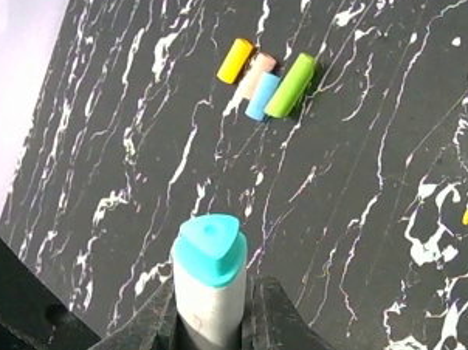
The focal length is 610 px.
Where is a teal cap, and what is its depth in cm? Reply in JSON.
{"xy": [209, 247], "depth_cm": 10.9}
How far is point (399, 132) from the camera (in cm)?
31.2
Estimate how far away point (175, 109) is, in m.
0.481
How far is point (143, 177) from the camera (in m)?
0.501
